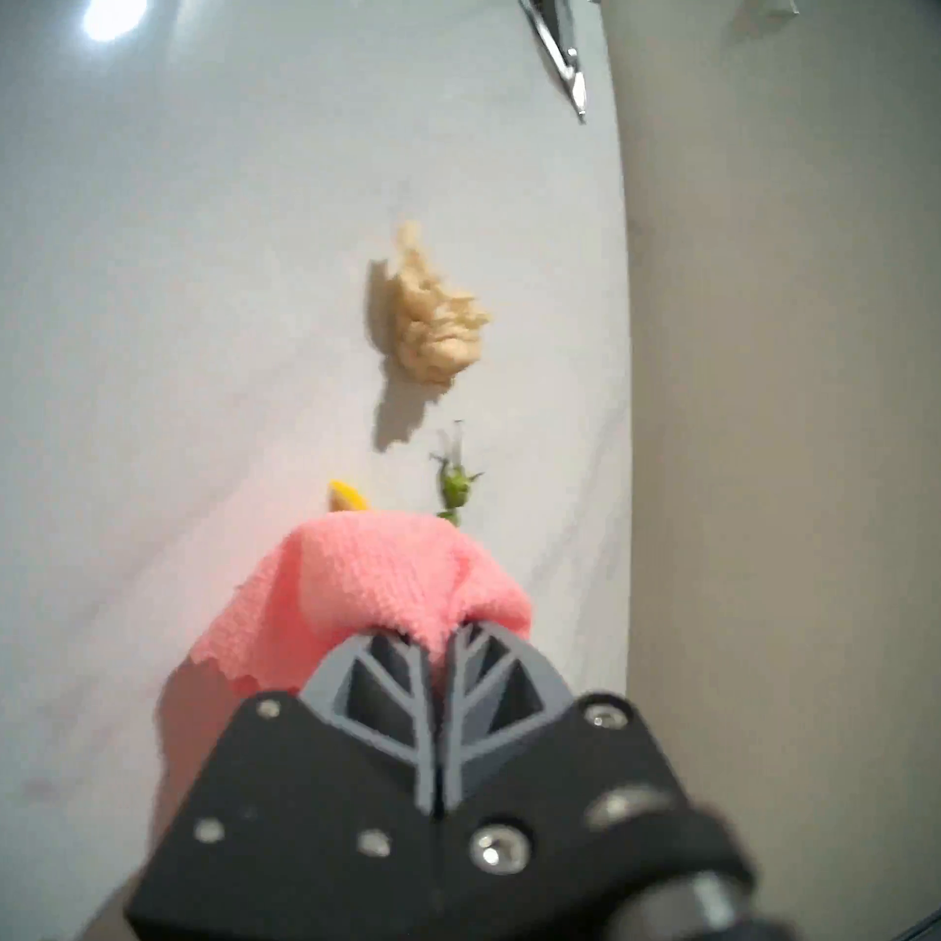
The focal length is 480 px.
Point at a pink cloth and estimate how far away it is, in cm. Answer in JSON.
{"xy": [354, 572], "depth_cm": 10.6}
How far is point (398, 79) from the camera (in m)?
0.21
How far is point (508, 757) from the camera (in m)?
0.07
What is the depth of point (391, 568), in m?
0.11
